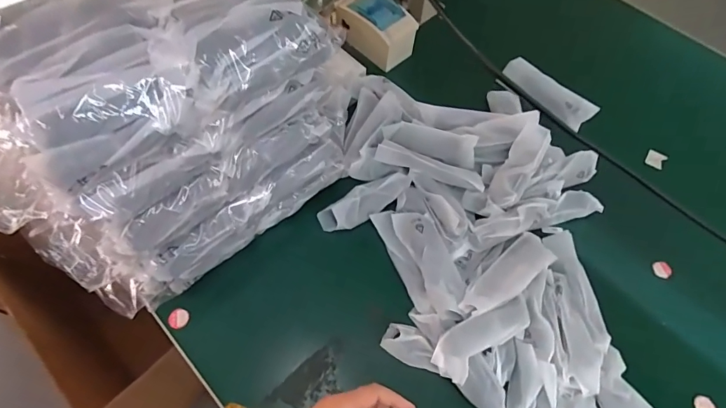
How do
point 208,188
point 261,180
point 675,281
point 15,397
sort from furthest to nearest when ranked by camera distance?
point 15,397 → point 675,281 → point 261,180 → point 208,188

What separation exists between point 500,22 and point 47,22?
66.6 cm

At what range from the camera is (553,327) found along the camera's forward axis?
1.668 feet

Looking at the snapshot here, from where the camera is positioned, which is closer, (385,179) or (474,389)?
(474,389)

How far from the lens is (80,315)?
44.69 inches

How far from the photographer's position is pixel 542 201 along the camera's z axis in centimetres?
58.3

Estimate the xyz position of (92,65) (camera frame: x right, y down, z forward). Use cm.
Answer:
(-20.3, -10.4, 31.9)

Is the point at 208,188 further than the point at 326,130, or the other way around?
the point at 326,130

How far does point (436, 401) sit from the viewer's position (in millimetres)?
658

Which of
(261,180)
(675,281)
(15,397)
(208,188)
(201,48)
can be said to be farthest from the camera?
(15,397)

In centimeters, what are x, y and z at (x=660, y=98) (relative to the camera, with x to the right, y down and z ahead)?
(50.0, -17.7, 71.6)

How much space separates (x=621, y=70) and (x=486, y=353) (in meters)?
0.522

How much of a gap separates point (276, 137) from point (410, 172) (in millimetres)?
217

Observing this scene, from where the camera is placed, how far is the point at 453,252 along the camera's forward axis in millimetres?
564

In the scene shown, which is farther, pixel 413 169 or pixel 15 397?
pixel 15 397

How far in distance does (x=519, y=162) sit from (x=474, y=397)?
0.321 meters

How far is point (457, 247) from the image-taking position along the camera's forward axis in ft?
1.862

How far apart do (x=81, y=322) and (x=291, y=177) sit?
0.975m

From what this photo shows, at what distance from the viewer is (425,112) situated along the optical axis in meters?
0.671

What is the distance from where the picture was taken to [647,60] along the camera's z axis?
2.315 feet

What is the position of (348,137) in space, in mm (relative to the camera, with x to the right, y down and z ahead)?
(-22, -100, 642)

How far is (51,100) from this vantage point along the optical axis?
306mm

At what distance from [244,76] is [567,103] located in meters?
0.534
